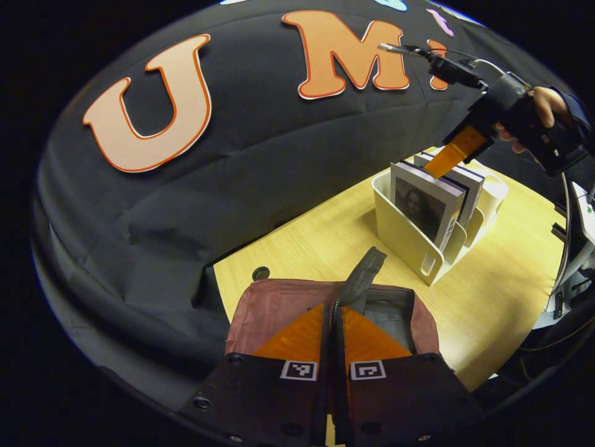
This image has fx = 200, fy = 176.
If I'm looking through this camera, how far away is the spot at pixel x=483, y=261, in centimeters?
I'd estimate 31.9 centimeters.
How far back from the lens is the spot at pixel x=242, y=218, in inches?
20.6 inches, roughly.
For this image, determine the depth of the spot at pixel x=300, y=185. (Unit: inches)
It's about 20.8 inches away.
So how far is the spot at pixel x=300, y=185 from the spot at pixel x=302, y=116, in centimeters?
Around 21.5 centimeters, point to point.
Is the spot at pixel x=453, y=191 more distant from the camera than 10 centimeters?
Yes.
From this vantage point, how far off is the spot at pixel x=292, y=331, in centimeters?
It's about 10.1 centimeters away.
